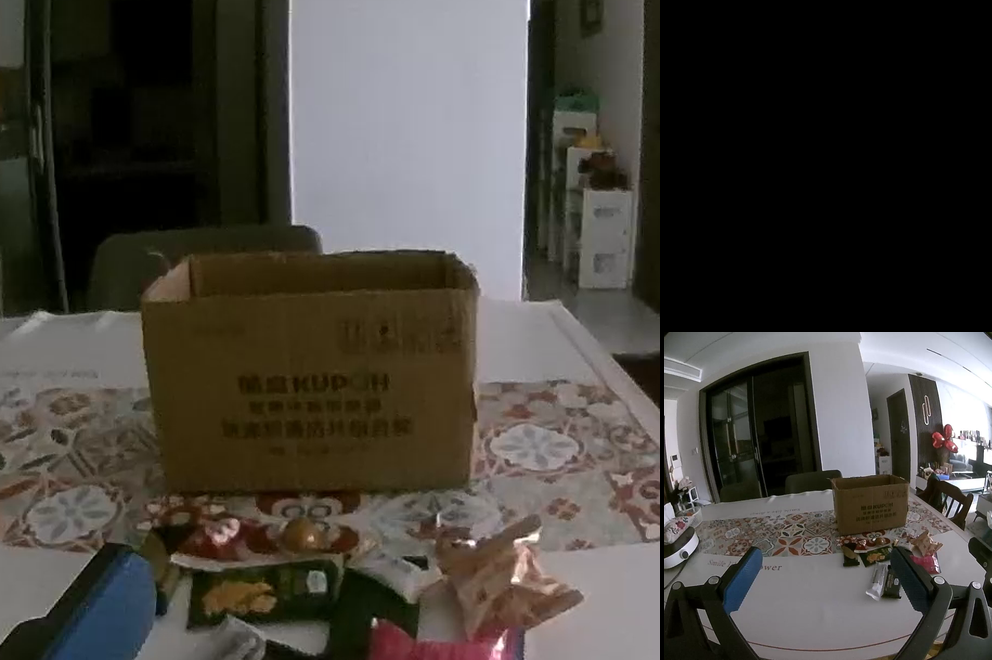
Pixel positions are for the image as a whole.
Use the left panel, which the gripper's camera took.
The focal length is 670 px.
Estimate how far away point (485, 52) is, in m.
1.561
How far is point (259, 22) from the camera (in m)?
1.546
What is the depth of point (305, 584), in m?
0.367
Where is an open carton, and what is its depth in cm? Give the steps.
Pixel: (311, 400)
Edge pixels: (147, 373), (475, 372)
Size in the image = sqrt((475 - 147)**2 + (373 - 372)**2) = 328 px
Real size ~ 22.8 cm
Depth = focal length * real size / size in the image = 670 * 22.8 / 328 = 46.6 cm
